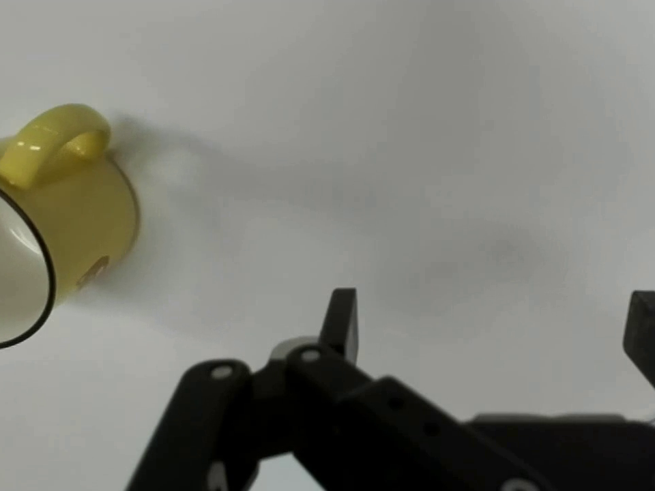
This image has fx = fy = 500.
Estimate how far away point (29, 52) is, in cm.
26.7
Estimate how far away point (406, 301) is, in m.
0.32
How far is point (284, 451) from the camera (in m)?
0.12
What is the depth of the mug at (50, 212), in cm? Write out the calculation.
Physical size ≈ 9.2 cm
Edge pixels: (50, 110), (50, 313)
Size in the image = 313 - 110 = 203 px
Distance = focal length * physical size / size in the image = 500 * 9.2 / 203 = 22.7 cm
